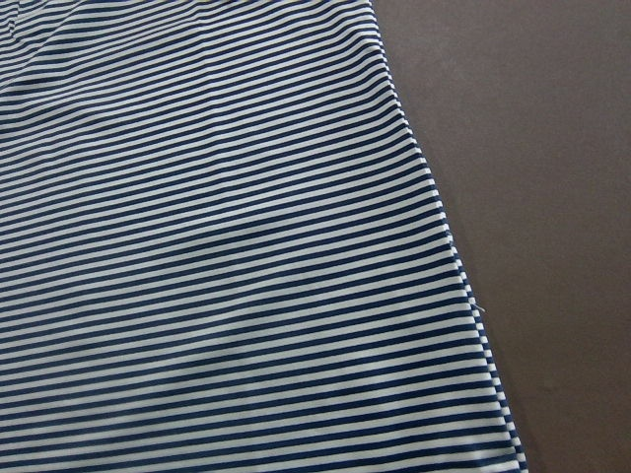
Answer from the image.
- Which has the lower depth value, pixel 52,228 or pixel 167,429? Return JSON.
- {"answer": "pixel 167,429"}
- Which has the lower depth value, pixel 558,39 or pixel 83,138? Return JSON.
- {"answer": "pixel 558,39"}
- Which has the lower depth value, pixel 251,443 or the shirt at 217,246? Return JSON.
- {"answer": "pixel 251,443"}
- Which has the lower depth value, pixel 161,40 or pixel 554,76? Return JSON.
- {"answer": "pixel 554,76"}
- Length of the straight line joining pixel 52,228 and pixel 83,138? [centimeters] Return JSON.
- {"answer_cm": 6.2}
- What distance separates the shirt at 217,246 from pixel 251,443? [centimeters] Return JSON.
- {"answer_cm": 10.3}
